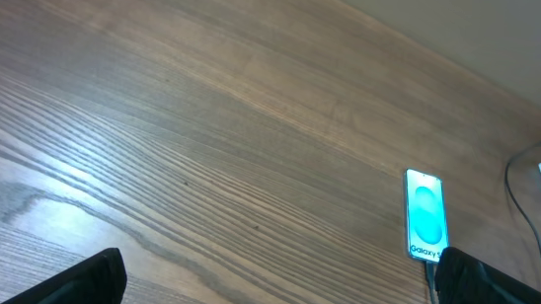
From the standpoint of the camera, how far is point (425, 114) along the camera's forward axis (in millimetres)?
603

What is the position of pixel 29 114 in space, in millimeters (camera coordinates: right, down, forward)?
(-284, -44, 386)

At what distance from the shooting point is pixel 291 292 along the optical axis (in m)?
0.379

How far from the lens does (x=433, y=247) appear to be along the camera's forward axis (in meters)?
0.460

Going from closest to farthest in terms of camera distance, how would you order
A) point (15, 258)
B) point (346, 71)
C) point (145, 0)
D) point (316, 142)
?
point (15, 258) < point (316, 142) < point (145, 0) < point (346, 71)

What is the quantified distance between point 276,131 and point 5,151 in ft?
1.067

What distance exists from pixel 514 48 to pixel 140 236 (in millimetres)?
802

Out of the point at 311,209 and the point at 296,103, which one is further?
the point at 296,103

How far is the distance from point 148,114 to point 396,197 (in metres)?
0.381

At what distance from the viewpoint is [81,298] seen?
7.7 centimetres

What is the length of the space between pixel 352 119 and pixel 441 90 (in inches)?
10.30

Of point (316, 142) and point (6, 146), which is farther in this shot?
point (316, 142)

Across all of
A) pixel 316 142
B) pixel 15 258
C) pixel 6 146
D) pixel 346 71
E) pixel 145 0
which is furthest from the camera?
pixel 346 71

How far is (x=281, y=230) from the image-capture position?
0.411 metres

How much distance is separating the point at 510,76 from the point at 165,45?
754 mm

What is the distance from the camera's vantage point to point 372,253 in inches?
17.06

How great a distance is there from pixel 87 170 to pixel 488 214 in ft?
2.000

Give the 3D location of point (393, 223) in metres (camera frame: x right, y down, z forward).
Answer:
(0.182, 0.106, 0.465)

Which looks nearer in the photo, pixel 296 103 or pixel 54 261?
pixel 54 261

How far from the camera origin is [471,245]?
0.488 meters

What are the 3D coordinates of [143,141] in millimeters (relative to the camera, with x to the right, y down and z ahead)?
(-160, -13, 412)

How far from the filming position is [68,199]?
0.356m

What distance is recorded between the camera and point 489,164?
0.590 meters
